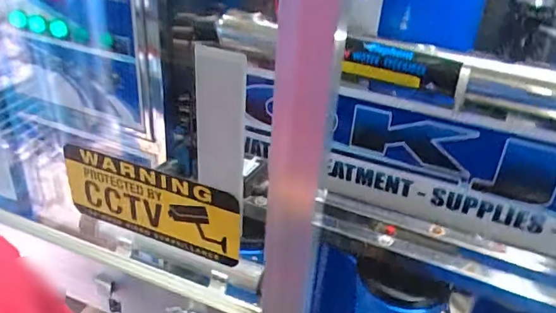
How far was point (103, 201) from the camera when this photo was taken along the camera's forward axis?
589 mm

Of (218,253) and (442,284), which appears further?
(442,284)

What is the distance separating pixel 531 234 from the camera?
0.678 meters

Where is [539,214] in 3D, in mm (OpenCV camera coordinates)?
(349, 77, 662)

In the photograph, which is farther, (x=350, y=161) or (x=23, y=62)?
(x=23, y=62)

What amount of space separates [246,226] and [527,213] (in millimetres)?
389

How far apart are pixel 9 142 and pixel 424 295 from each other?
0.991 meters

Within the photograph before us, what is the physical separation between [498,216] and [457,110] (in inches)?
6.62

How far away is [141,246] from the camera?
638mm

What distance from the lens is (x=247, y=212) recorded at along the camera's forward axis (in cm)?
72.5

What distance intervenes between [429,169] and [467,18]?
0.455 metres

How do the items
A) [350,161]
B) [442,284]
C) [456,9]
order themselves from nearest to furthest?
[442,284]
[350,161]
[456,9]

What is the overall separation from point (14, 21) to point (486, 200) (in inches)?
34.78

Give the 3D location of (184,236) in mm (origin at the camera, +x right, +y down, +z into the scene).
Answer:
(-106, 91, 560)

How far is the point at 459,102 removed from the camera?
634mm

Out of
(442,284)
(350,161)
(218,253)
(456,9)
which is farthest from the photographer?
(456,9)

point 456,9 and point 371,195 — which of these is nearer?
point 371,195

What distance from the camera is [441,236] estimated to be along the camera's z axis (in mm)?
676

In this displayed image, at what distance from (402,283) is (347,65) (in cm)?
29.7

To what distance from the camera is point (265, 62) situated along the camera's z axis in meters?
0.726

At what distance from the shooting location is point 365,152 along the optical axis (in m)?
0.732

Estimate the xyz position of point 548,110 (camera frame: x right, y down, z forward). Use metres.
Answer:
(0.317, -0.054, 0.582)

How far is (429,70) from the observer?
2.034 feet
